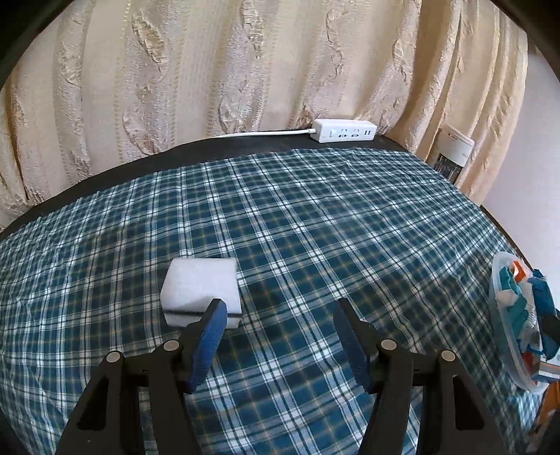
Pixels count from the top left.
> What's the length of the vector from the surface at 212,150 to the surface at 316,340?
33 cm
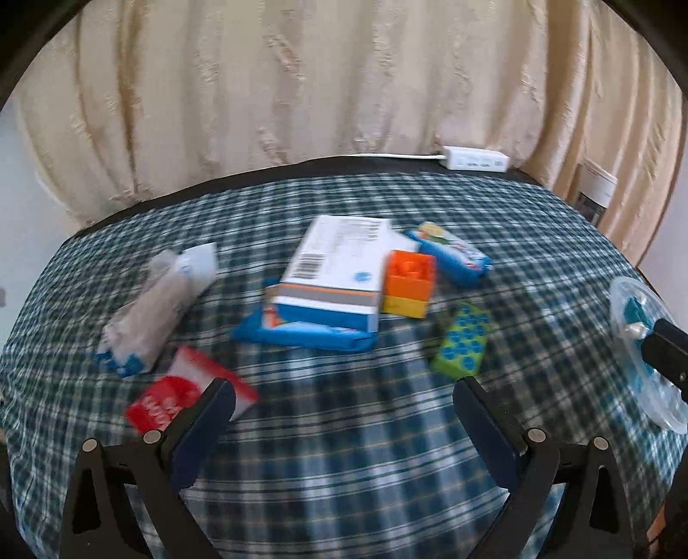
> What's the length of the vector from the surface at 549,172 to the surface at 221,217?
72 cm
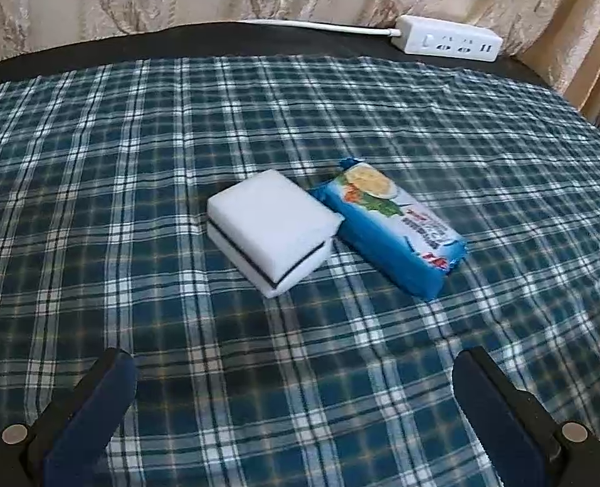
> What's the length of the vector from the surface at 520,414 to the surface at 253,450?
10 cm
